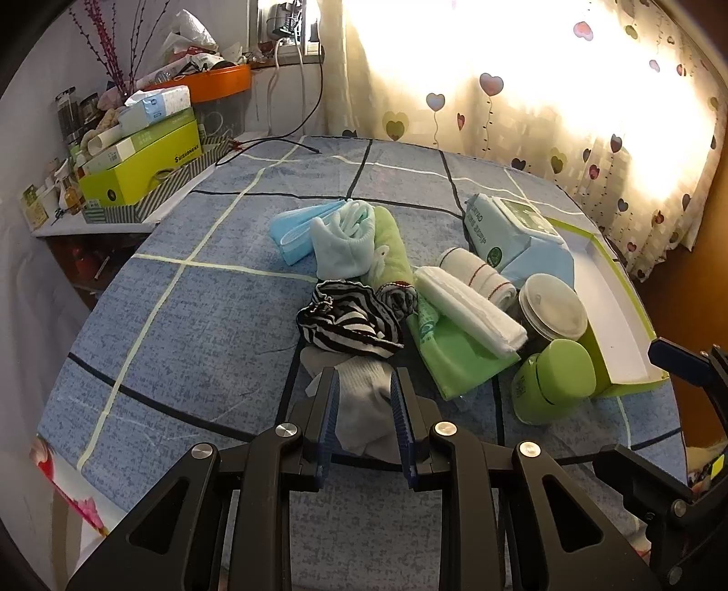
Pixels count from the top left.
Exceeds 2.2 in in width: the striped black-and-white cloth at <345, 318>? Yes
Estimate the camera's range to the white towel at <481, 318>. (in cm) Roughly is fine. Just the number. 18
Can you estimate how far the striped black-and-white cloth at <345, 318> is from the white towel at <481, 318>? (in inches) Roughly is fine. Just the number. 4
